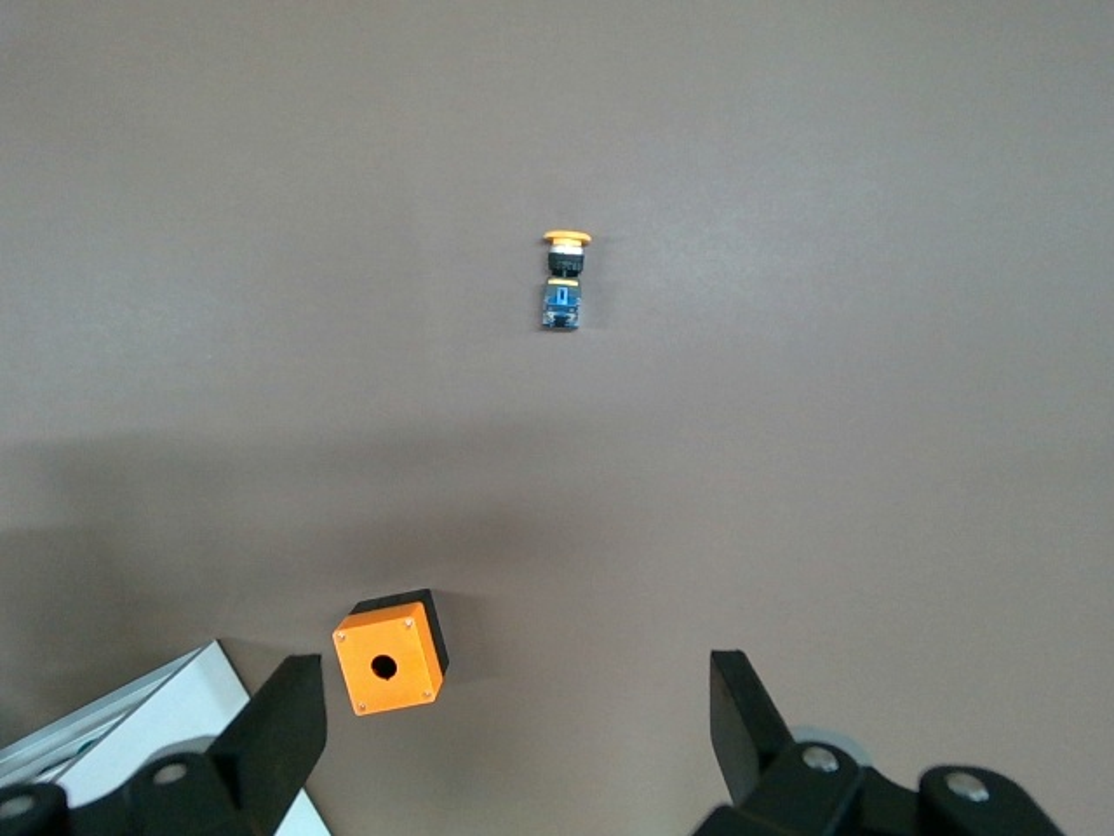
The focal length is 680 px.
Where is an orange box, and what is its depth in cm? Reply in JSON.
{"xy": [389, 643], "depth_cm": 55.7}
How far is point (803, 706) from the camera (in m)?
0.616
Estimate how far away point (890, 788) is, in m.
0.107
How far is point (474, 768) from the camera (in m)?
0.636
